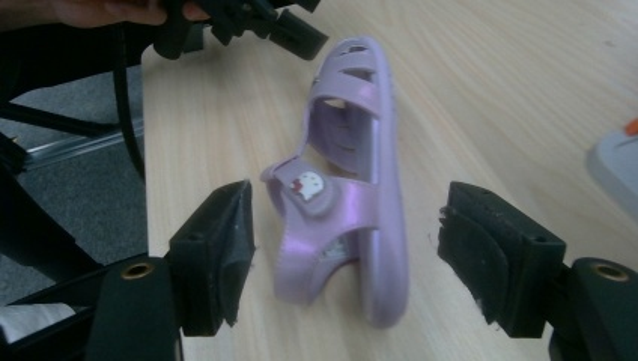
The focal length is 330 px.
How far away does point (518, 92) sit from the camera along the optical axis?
254 millimetres

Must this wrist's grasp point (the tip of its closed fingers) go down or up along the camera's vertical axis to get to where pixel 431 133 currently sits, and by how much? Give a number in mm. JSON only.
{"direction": "up", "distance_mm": 41}

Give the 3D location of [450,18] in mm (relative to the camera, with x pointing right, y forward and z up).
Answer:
(128, 315, 157)

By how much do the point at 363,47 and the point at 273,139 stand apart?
97mm

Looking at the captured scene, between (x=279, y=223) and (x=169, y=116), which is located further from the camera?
(x=169, y=116)

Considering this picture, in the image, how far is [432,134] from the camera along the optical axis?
0.238 m

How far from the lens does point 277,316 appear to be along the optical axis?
0.178 meters

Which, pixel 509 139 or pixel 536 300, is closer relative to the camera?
pixel 536 300

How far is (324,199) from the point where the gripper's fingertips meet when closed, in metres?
0.030

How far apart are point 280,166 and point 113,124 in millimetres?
1261

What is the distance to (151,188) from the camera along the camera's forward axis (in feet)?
0.768

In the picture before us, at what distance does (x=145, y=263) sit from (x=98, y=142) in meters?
1.321

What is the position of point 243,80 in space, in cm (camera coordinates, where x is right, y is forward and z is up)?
(-6.7, 29.0, 8.9)

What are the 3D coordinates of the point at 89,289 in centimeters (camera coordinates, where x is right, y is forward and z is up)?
(-26.0, 36.8, -12.4)

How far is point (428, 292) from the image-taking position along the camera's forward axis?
178 mm

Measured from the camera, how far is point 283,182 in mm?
153

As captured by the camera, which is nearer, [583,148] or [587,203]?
[587,203]

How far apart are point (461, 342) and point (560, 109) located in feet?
0.619

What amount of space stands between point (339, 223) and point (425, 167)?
0.350 feet

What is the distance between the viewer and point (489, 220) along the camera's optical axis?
0.080 metres

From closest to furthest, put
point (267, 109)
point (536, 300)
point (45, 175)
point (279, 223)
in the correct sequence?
1. point (536, 300)
2. point (279, 223)
3. point (267, 109)
4. point (45, 175)

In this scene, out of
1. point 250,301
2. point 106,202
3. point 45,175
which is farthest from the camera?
point 45,175

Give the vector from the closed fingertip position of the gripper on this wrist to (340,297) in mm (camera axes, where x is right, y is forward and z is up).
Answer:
(4, 69, -58)

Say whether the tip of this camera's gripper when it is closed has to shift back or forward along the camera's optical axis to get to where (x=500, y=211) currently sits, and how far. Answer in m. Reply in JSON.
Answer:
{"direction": "back", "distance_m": 0.034}

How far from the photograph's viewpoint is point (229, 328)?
0.177m

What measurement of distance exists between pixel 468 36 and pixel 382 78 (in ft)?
0.594

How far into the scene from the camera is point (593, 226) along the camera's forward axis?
7.47 inches
